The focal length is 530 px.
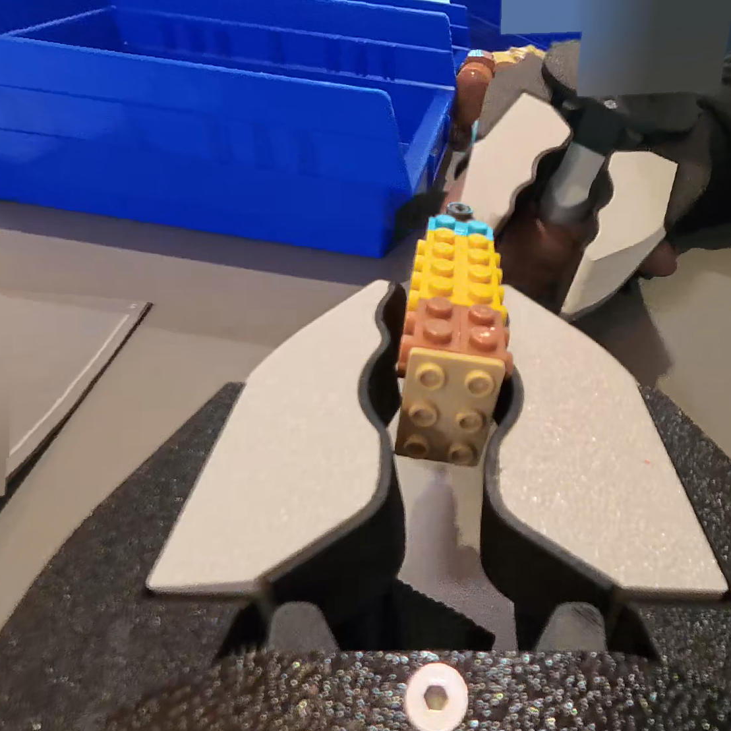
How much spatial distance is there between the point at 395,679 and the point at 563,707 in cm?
1.6

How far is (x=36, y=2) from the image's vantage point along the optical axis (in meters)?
0.391

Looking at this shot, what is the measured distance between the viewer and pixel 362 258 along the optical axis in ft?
1.082

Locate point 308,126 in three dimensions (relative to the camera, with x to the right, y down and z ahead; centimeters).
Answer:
(-2.7, -12.2, 26.9)

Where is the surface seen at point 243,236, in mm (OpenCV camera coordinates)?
(-72, -82, 342)

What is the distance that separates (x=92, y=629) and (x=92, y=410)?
197 millimetres

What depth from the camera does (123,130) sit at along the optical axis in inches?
11.95

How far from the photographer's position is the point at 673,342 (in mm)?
269

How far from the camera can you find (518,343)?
3.96 inches

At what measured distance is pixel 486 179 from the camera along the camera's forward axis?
181mm

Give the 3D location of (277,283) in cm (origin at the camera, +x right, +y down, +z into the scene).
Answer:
(-4.7, -4.8, 31.0)

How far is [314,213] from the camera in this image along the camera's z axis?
0.312m

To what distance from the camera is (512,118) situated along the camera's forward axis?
0.651ft

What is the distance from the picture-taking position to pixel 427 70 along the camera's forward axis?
1.362 feet
